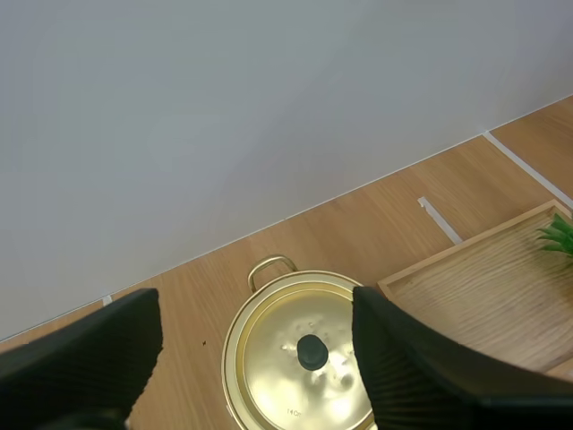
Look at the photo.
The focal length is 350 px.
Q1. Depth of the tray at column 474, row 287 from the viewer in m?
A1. 0.407

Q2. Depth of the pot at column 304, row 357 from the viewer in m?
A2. 0.300

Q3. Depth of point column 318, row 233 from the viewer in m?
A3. 0.486

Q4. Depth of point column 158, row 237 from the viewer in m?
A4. 0.419

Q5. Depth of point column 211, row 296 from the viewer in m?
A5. 0.451

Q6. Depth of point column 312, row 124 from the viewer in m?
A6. 0.377

